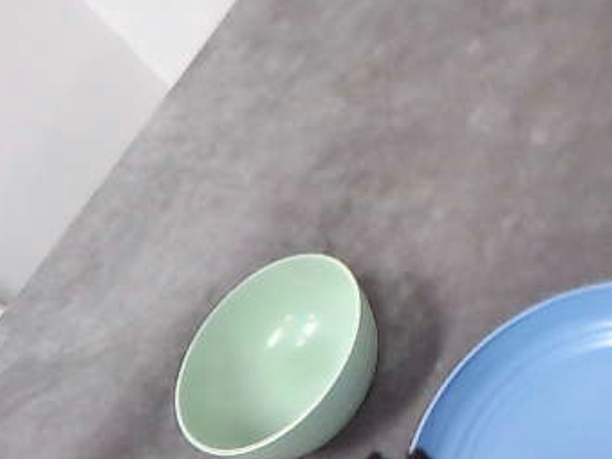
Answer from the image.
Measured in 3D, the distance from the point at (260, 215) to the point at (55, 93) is 0.83 metres.
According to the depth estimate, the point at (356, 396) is 0.46 metres from the camera.
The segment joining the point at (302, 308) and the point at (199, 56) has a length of 0.50 metres.
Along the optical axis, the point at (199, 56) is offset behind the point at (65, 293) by 0.16 metres.
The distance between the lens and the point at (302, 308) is 0.54 metres.
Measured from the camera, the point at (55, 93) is 1.39 metres away.
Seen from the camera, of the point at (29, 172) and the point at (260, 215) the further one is the point at (29, 172).
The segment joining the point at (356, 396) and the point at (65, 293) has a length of 0.42 metres.
